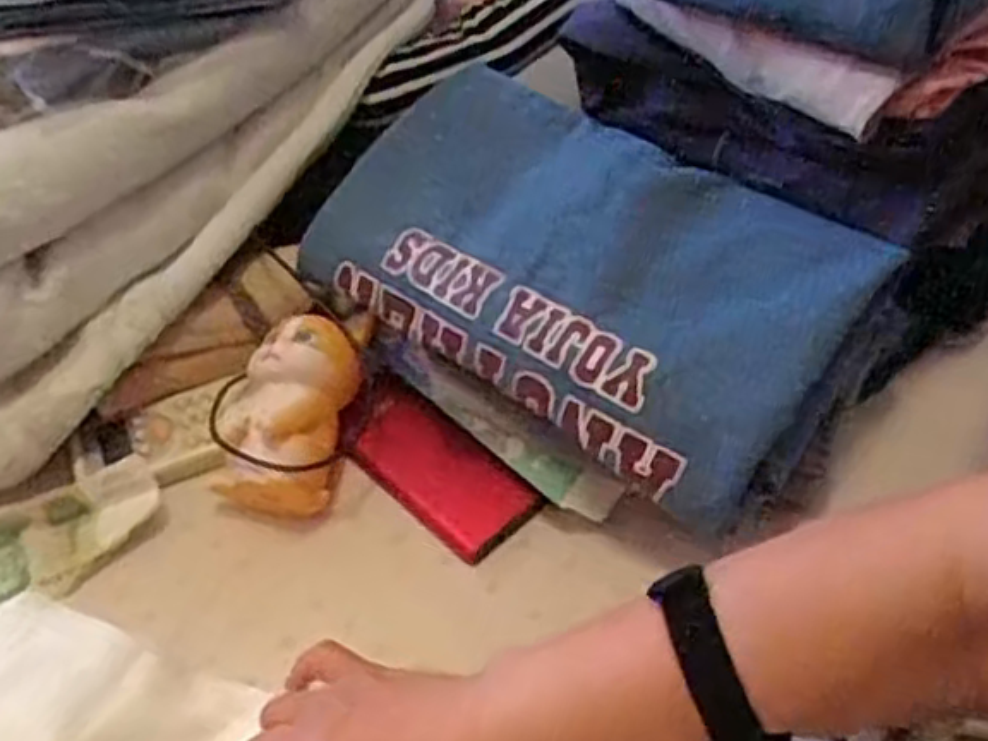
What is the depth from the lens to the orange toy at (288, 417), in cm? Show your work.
Edge pixels: (307, 313), (257, 515)
Physical size parallel to the image plane ~ 11.8 cm
Size in the image = sqrt((307 - 257)**2 + (515 - 313)**2) = 208 px
Focal length ~ 1060 px
Depth = focal length * physical size / size in the image = 1060 * 11.8 / 208 = 60.1 cm
